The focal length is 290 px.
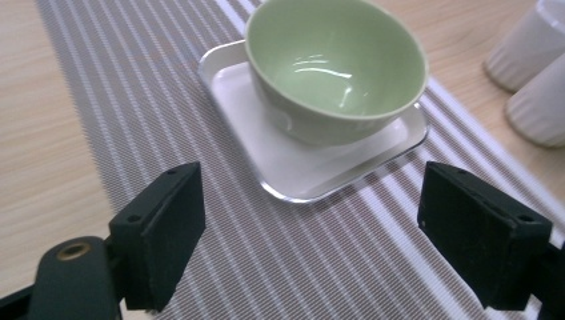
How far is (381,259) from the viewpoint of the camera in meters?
0.19

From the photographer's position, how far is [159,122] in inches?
8.59

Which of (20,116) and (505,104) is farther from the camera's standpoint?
(505,104)

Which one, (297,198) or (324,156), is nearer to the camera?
(297,198)

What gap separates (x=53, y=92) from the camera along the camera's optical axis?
217 mm

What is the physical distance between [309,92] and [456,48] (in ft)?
0.65

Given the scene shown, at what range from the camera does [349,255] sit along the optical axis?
191mm

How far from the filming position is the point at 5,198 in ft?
0.58

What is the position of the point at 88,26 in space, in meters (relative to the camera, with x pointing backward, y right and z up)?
(-0.256, -0.174, 0.120)

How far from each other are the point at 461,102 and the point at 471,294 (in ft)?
0.59

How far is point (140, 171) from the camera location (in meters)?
0.20

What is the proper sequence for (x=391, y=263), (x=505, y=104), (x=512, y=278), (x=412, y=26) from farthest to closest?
(x=412, y=26) > (x=505, y=104) > (x=391, y=263) > (x=512, y=278)

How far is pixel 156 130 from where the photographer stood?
214mm

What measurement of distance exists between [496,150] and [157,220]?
0.29 metres

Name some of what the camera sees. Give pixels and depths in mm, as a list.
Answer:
- bowl (337, 66): 248 mm
- white square plate (293, 166): 217 mm

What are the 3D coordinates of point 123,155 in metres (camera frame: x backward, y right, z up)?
(-0.201, -0.112, 0.003)

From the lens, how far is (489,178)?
24.0 cm

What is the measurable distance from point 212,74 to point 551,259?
23.6cm
